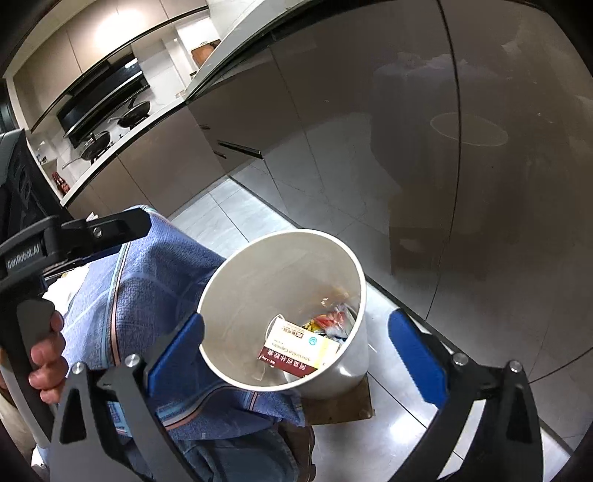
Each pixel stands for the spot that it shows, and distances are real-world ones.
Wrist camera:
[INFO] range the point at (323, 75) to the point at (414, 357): 0.37 metres
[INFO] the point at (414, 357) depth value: 0.08 metres
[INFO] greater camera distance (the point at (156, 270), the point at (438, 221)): the point at (438, 221)
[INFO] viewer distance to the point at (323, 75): 0.28 metres
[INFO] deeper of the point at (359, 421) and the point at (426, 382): the point at (359, 421)
